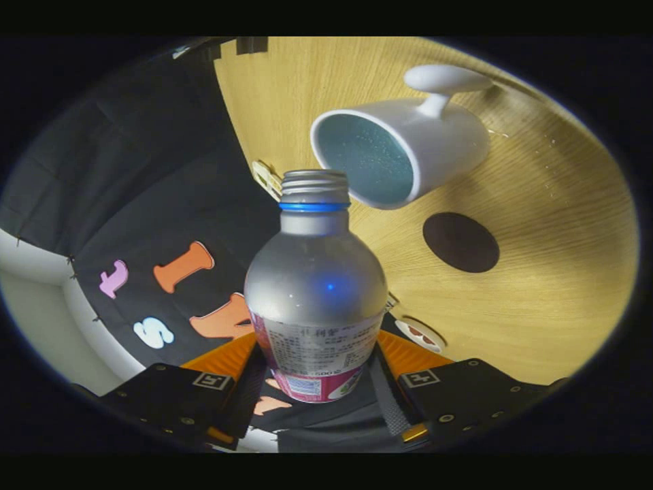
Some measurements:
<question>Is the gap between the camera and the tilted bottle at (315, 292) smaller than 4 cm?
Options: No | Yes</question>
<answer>No</answer>
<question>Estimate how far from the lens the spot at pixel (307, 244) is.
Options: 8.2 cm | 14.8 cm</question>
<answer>8.2 cm</answer>
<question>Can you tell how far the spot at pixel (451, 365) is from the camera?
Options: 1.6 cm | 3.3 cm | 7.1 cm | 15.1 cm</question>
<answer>7.1 cm</answer>
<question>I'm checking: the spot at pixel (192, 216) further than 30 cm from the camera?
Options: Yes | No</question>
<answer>Yes</answer>
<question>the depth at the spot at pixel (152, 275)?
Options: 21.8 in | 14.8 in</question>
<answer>21.8 in</answer>
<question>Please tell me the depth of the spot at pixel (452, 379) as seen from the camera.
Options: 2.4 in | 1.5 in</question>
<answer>2.4 in</answer>
